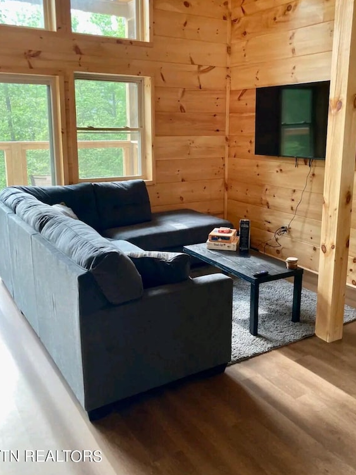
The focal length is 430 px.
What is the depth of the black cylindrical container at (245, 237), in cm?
344.5
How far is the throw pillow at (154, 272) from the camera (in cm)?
228.1
